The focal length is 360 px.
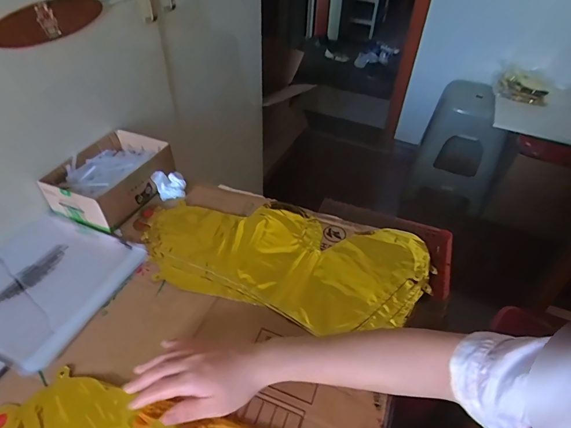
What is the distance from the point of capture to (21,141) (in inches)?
23.38

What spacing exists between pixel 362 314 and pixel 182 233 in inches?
12.45

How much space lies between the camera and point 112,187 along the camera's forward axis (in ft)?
1.911

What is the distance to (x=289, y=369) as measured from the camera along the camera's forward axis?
381 mm

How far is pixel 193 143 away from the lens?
1417 millimetres

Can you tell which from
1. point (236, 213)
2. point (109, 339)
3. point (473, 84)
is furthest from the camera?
point (473, 84)

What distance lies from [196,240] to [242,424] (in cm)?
29.0

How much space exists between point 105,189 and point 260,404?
401mm

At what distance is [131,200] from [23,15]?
292mm

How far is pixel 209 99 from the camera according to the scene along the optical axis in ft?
4.372

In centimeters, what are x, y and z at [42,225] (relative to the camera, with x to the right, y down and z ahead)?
(-41.0, 1.9, 61.6)

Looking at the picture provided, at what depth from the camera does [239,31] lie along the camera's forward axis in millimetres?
1168

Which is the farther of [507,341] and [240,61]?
[240,61]

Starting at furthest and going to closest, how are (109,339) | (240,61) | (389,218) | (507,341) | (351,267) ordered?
(240,61) → (389,218) → (351,267) → (109,339) → (507,341)

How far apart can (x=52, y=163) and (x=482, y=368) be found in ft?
2.254

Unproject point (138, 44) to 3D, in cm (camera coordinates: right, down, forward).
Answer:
(-28.0, -32.5, 69.7)

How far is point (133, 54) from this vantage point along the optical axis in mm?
693

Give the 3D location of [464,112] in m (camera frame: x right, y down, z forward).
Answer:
(0.964, -0.547, 1.962)

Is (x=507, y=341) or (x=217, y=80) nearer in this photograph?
(x=507, y=341)

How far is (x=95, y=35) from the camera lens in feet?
2.039

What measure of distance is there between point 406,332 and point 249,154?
3.825ft

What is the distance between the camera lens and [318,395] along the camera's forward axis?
425 mm

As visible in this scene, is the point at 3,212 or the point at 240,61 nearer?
the point at 3,212
